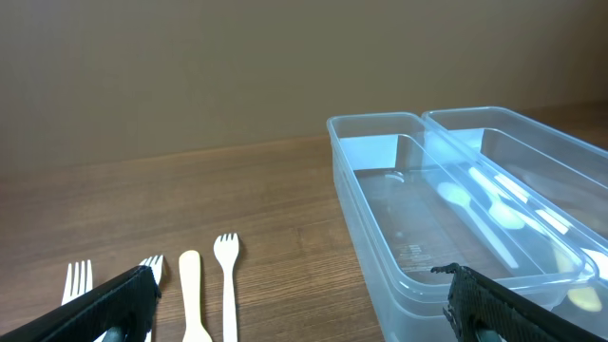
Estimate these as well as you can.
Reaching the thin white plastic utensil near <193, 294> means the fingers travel 4 inches left, 7 inches down and 6 inches forward.
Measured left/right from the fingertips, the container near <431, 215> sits 6 inches right.
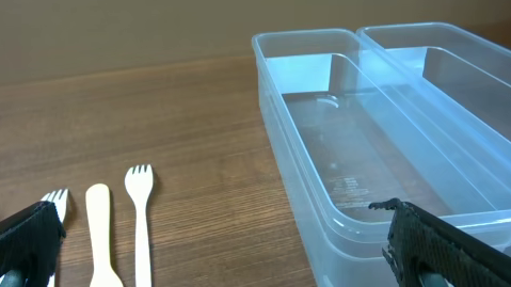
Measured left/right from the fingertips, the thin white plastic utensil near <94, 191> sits 5 inches left.
